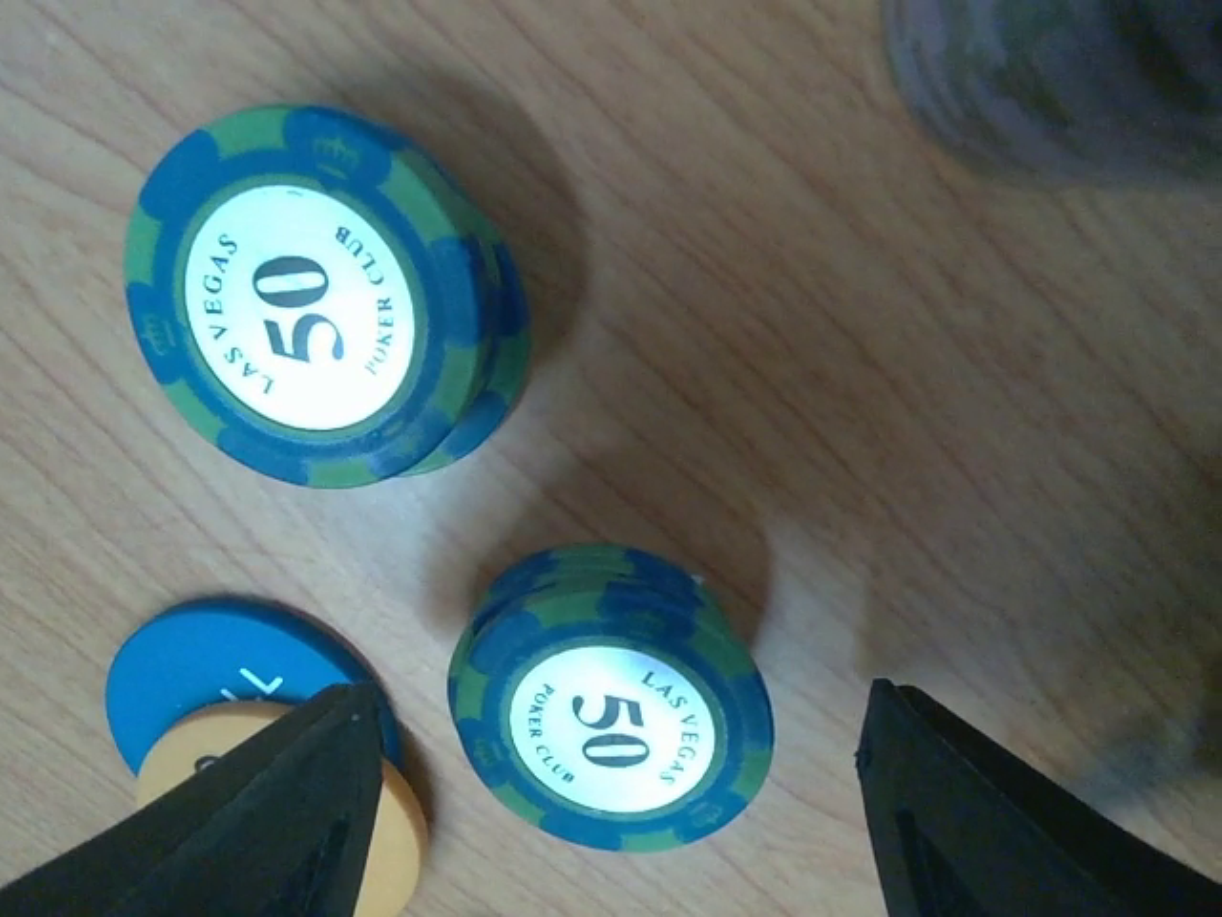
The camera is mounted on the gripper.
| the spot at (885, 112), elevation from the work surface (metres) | 0.000 |
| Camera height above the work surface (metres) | 0.090 |
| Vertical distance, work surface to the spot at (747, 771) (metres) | 0.017 |
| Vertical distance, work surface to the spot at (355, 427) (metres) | 0.017 |
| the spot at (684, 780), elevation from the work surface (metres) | 0.017 |
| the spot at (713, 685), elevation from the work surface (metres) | 0.017 |
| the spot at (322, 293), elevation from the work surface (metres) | 0.017 |
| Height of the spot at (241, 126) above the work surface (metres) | 0.017 |
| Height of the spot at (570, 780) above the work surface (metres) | 0.017 |
